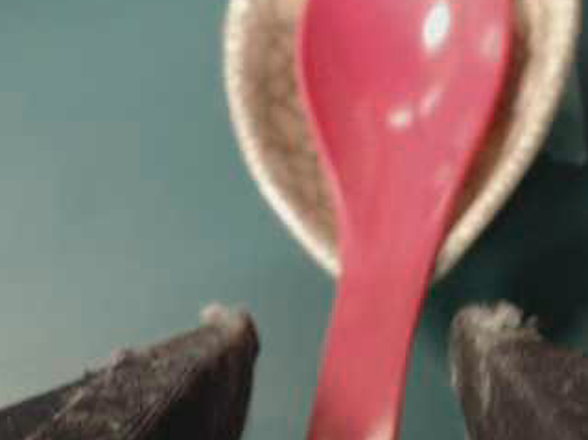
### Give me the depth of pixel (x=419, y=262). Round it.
7 inches, roughly.

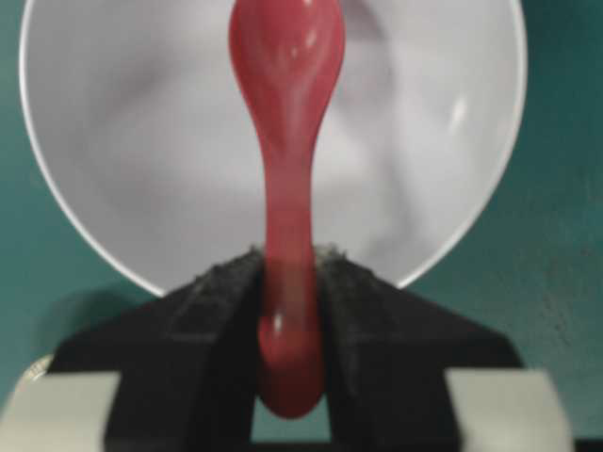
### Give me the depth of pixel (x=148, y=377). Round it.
3 inches, roughly.

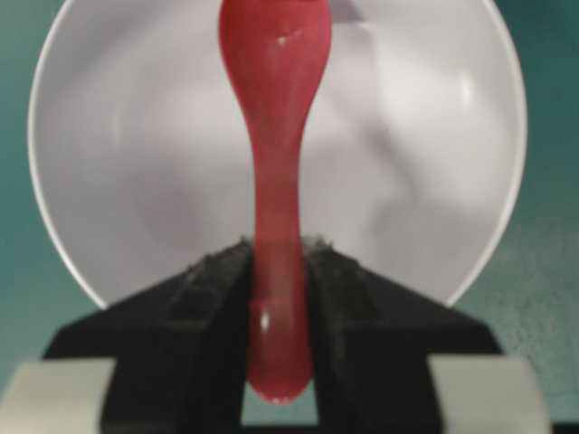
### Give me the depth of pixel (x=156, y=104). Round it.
9 inches, roughly.

